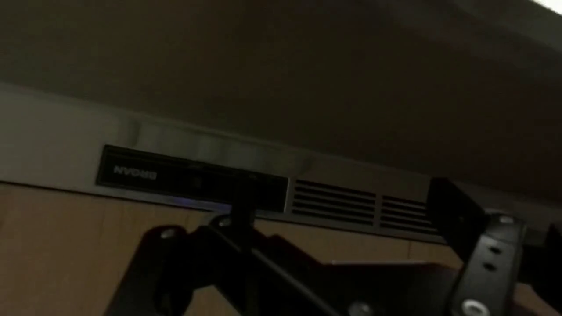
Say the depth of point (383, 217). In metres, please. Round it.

Around 0.30 metres.

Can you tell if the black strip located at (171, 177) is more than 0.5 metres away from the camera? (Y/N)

N.

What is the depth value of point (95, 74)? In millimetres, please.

It's roughly 200 millimetres from the lens.

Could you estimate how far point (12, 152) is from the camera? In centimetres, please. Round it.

About 22 centimetres.

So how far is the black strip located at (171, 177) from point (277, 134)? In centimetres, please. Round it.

Estimated: 9 centimetres.

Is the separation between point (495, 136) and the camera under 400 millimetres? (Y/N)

Y.

